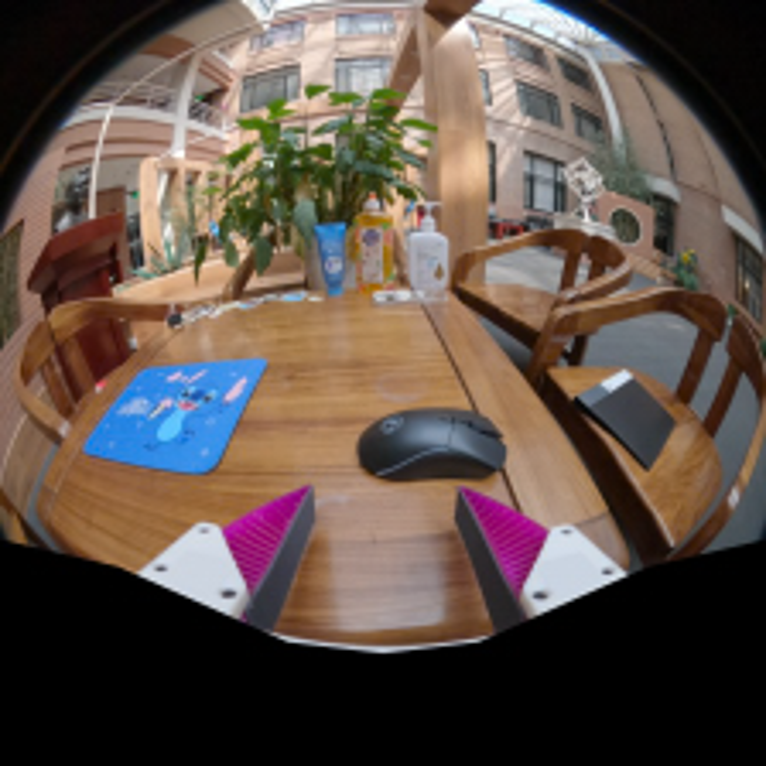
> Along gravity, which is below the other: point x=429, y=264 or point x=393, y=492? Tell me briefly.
It's point x=393, y=492.
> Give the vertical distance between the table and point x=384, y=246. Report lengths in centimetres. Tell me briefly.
Its height is 10.6 centimetres.
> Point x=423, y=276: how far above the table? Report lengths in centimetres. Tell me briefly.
It's 3.7 centimetres up.
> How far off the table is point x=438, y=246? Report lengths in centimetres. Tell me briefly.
It's 10.5 centimetres up.
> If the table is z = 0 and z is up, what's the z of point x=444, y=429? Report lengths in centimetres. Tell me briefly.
It's 3.4 centimetres up.
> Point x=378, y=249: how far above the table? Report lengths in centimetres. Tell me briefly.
It's 10.0 centimetres up.
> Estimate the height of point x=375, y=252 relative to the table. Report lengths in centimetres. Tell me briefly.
It's 9.3 centimetres up.
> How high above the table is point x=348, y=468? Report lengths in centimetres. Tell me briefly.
It's 0.0 centimetres up.
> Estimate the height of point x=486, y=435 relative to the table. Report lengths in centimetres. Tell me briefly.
Its height is 2.3 centimetres.
